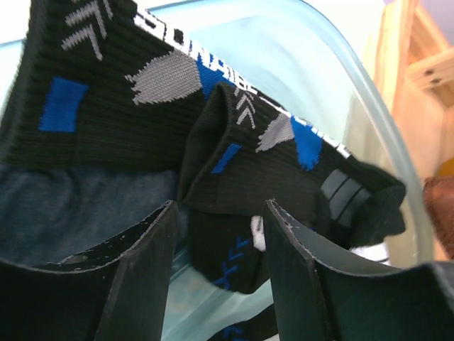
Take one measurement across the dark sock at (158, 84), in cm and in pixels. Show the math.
Actual span ~ 12.1 cm
Edges: (15, 83), (250, 86)
Span in the image = sqrt((250 - 15)**2 + (86 - 83)**2) = 235 px
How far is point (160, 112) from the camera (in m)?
0.144
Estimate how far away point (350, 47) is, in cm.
20.1
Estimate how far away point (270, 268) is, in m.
0.128
